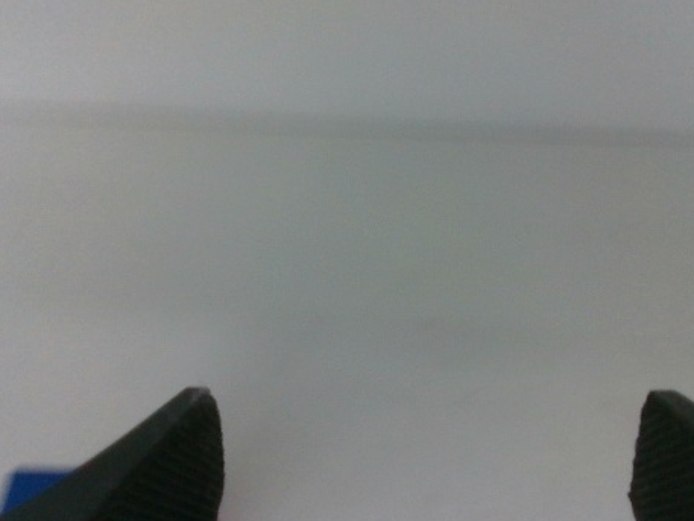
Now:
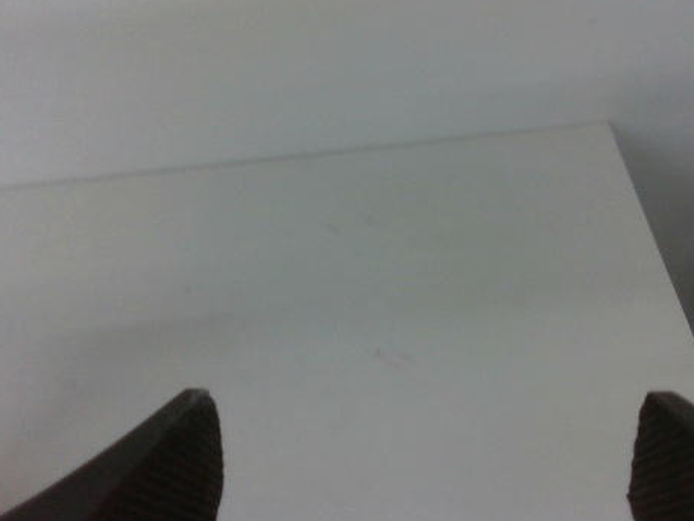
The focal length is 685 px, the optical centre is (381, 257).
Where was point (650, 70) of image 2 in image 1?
out of view
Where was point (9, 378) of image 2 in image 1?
[229, 334]
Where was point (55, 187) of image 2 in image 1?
[276, 120]
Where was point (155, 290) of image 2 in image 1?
[380, 263]
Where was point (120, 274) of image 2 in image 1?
[343, 236]
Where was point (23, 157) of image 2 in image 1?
[251, 85]
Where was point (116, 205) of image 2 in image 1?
[340, 153]
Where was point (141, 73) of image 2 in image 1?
[403, 18]
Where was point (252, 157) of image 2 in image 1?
[493, 120]
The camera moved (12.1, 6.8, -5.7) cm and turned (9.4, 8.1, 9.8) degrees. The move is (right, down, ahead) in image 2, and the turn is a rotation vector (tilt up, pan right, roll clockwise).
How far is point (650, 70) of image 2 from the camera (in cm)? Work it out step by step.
Same point in image 1: out of view, so can't triangulate
Estimated depth ≈ 60.3 cm
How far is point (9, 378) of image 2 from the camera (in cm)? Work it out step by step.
Same point in image 1: (229, 334)
Lens distortion: small
Without the rotation = (229, 334) rotated by (-9.4, -8.1, -9.8) degrees = (143, 492)
Parallax in x = 143 − 9 = 134 px
Pixels from centre = 143 − 381 = -238 px
Depth = (focal length × move right − pixels from centre × move ahead) ÷ parallax = (685 × 12.1 − (-238) × (-5.7)) ÷ 134 = (8288.5 − 1356.6) ÷ 134 = 6931.9 ÷ 134 = 51.7 cm
